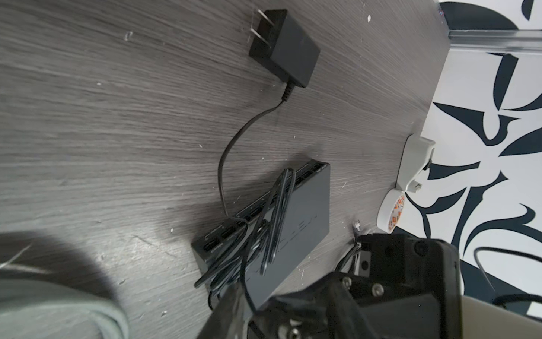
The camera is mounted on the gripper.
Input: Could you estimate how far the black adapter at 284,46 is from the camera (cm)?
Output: 17.7 centimeters
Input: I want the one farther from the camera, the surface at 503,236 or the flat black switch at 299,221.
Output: the surface at 503,236
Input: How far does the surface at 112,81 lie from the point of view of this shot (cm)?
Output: 13.6 centimeters
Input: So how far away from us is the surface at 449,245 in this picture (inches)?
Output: 5.3 inches
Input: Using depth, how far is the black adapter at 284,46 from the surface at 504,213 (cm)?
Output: 65.7 centimeters
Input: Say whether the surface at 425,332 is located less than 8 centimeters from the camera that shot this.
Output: no
